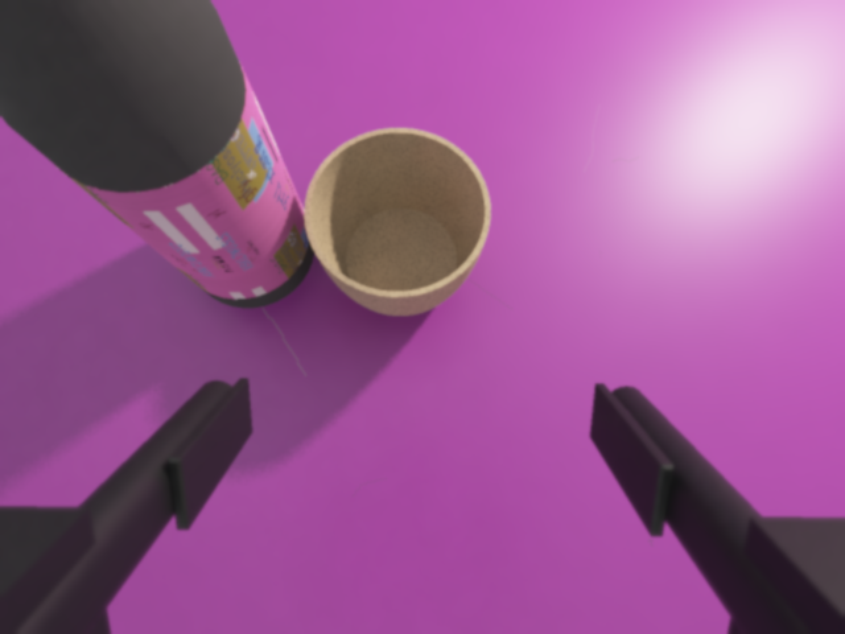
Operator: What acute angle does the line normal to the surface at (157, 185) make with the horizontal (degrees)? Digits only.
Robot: 1
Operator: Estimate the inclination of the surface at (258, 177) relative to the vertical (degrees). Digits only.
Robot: 0
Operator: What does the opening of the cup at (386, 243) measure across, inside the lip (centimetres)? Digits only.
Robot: 7
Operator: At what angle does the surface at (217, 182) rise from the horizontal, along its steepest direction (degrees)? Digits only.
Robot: 90
